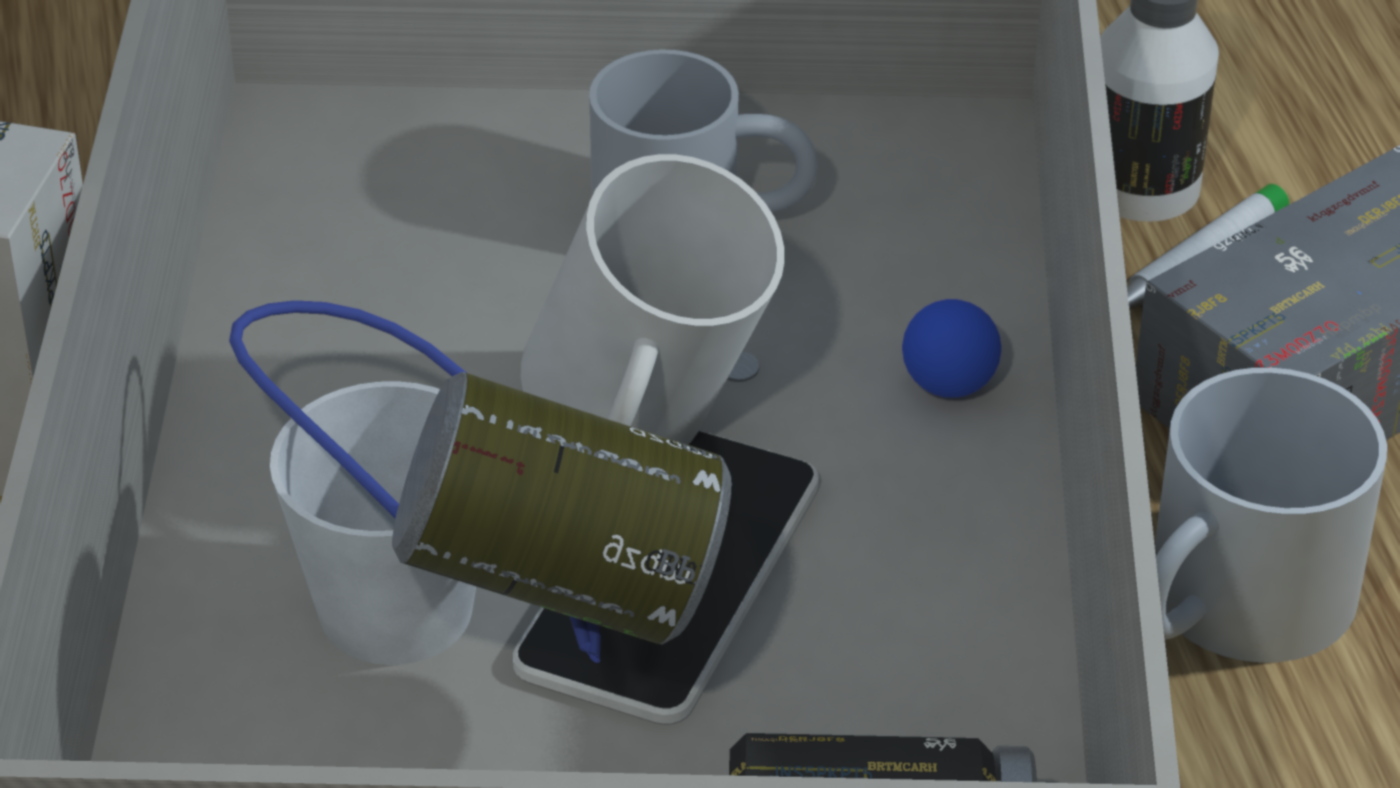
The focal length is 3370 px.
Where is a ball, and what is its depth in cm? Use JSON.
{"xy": [951, 348], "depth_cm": 143.4}
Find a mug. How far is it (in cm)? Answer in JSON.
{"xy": [675, 266], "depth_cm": 142.2}
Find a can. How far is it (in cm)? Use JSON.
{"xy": [562, 509], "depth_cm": 121.4}
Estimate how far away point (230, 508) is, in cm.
141.0
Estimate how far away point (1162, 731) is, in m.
1.09
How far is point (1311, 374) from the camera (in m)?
1.38
